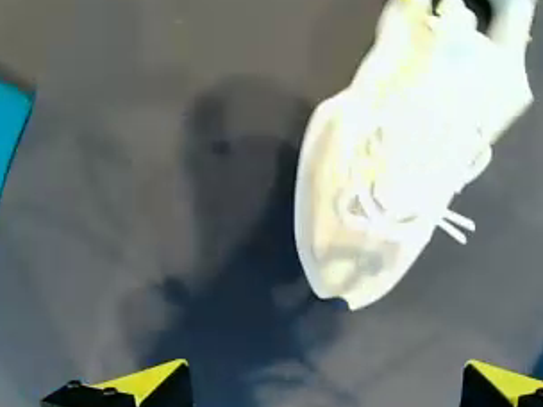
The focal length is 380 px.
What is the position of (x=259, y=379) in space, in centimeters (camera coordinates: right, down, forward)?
(-1.4, 15.5, 31.0)

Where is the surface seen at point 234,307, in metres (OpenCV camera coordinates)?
(-0.032, 0.085, 0.303)

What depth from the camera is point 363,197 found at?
0.701ft

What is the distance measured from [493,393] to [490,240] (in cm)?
26.6

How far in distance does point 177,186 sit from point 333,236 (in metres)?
0.133

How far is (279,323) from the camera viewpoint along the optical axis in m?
0.305

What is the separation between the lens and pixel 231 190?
295 mm

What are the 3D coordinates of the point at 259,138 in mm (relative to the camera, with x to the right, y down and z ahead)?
(-10, -51, 292)

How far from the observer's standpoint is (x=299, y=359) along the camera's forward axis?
1.012 feet

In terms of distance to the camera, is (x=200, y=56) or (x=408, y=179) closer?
(x=408, y=179)

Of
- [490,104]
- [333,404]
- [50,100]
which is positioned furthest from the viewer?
[333,404]

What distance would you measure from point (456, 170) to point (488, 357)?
0.779 feet

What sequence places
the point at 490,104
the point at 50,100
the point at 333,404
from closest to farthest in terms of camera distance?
the point at 490,104, the point at 50,100, the point at 333,404

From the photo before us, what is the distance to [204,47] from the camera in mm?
286

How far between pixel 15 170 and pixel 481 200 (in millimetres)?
425

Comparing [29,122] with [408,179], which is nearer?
[408,179]

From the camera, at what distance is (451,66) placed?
188mm

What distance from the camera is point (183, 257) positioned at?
0.299 meters

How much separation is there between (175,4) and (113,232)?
0.196 meters

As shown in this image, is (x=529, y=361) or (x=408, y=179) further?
(x=529, y=361)

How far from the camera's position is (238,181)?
0.968 ft

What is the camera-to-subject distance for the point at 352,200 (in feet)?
0.717

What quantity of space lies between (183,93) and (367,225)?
0.582ft
